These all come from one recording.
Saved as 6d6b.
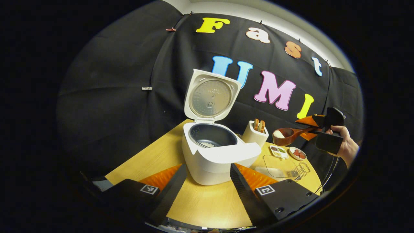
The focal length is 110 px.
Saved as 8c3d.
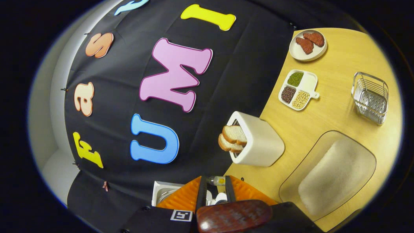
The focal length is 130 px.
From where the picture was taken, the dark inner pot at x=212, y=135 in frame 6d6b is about 50.6 cm away.
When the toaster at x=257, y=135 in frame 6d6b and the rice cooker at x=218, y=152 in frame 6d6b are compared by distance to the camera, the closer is the rice cooker.
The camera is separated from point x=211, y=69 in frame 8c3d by 56.7 cm.
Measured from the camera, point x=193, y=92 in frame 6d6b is 39.4 cm away.
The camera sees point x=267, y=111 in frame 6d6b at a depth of 73.6 cm.
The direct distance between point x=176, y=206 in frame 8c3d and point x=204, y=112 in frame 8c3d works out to 57.7 cm.
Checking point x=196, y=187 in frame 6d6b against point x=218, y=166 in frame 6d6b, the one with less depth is point x=218, y=166 in frame 6d6b.
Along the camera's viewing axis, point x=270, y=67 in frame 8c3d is 57.9 cm out.
